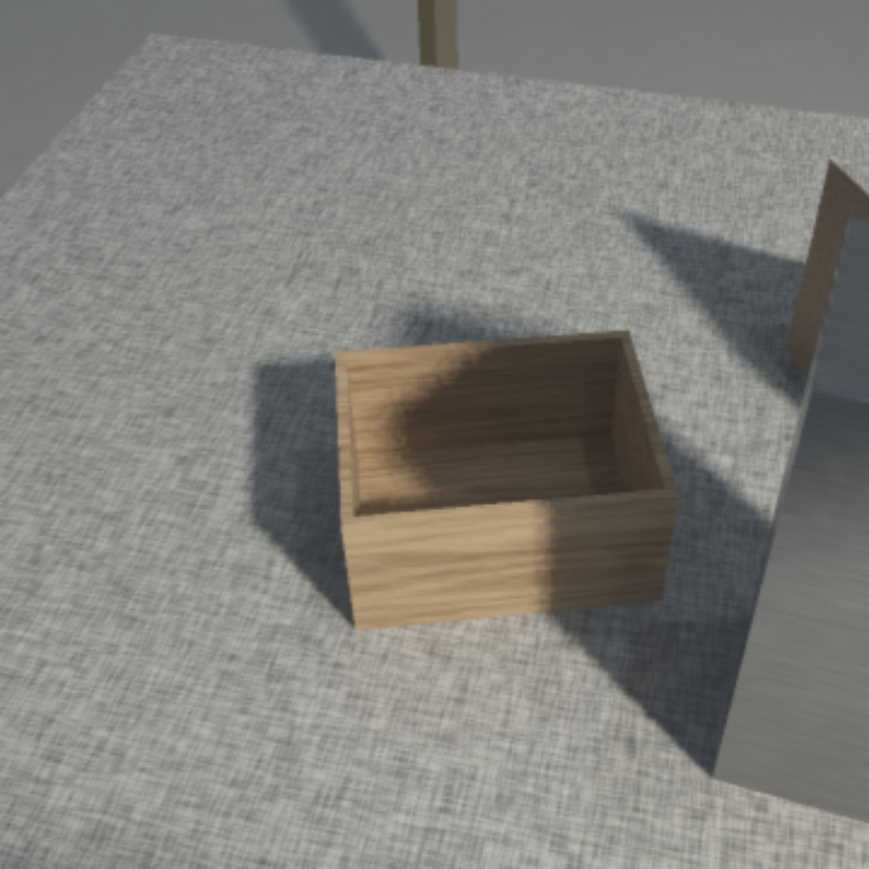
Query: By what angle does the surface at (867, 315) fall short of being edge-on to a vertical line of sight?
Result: 90°.
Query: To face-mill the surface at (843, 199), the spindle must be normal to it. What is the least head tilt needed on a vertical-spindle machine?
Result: 90°.
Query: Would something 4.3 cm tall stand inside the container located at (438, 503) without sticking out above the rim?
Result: Yep.
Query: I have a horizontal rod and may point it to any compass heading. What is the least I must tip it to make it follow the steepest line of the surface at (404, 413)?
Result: 90°.
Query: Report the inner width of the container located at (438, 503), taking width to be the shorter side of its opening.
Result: 10.3 cm.
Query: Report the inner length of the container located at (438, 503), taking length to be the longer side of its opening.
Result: 13.7 cm.
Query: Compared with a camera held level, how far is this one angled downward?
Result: 45°.
